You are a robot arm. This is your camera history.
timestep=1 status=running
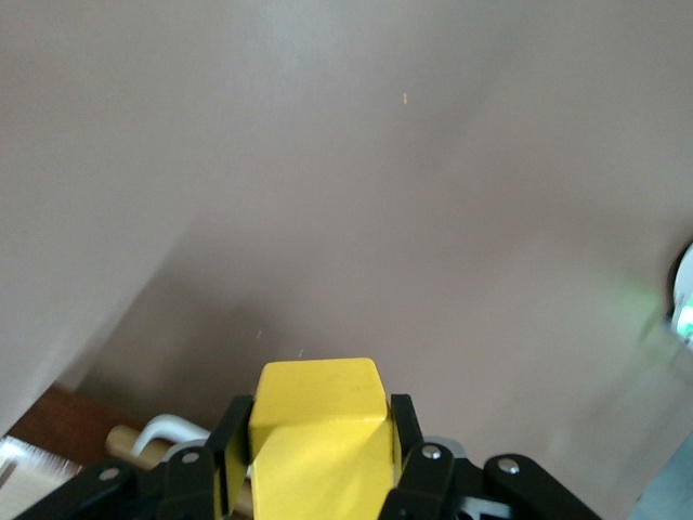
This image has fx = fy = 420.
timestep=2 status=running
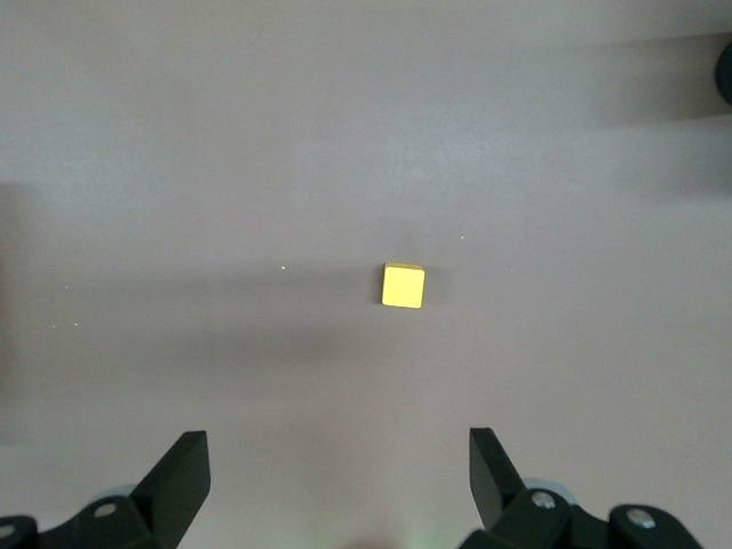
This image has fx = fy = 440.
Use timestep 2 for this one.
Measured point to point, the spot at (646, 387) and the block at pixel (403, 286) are 386 millimeters apart.
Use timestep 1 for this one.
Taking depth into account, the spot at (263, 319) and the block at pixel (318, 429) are 359 millimeters apart.
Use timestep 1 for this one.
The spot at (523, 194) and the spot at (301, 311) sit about 310 millimeters from each other.
